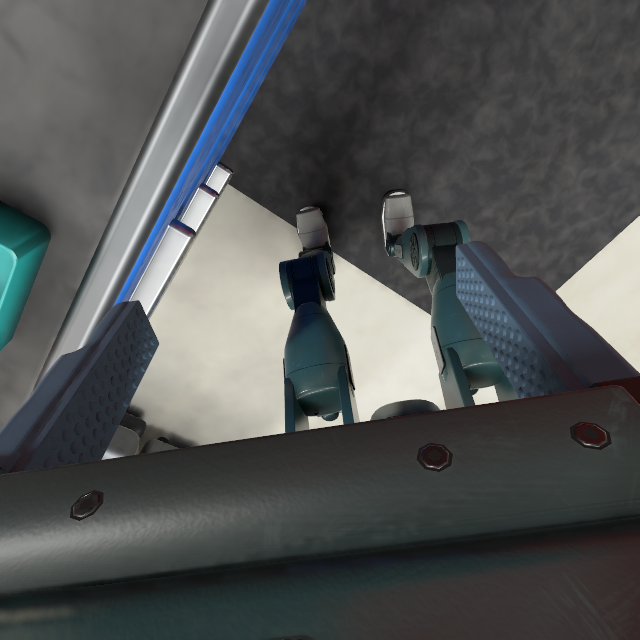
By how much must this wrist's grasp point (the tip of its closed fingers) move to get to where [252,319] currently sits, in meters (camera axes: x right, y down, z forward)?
(-0.229, 0.007, 1.341)

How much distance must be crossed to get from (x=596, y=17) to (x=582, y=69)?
10.9 cm

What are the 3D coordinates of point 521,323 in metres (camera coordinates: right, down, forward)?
(0.048, 0.001, 0.101)

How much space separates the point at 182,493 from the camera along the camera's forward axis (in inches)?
2.39

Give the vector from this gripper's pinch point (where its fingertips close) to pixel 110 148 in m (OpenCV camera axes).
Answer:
(-0.139, -0.112, 0.145)

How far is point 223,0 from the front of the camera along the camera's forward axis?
24.7cm

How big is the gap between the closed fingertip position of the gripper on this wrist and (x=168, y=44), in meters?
0.217

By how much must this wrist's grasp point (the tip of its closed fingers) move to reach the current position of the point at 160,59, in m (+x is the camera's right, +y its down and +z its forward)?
(-0.094, -0.157, 0.118)

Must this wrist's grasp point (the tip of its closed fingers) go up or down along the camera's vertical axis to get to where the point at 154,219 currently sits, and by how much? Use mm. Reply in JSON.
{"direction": "up", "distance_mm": 67}

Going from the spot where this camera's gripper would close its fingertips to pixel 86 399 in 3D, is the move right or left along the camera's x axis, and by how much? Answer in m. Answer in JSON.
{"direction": "left", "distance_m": 0.054}

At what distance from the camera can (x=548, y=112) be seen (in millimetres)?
1146

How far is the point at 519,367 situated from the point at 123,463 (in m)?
0.087

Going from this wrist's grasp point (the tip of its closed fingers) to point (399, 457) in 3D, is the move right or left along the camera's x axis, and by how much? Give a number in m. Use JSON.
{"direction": "right", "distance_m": 0.019}

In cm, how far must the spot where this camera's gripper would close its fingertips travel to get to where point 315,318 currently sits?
59.5

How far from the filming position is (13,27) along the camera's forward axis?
0.850 feet

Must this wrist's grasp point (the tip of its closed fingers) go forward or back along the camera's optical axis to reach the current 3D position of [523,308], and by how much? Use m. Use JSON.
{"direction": "back", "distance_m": 0.048}

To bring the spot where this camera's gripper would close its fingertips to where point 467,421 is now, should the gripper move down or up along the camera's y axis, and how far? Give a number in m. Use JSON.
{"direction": "down", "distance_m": 0.023}

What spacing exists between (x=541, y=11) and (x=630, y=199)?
609mm

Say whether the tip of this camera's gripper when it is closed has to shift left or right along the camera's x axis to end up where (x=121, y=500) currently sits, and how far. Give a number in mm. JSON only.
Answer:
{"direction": "left", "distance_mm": 21}

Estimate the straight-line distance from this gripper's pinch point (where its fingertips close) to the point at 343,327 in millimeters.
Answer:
1373
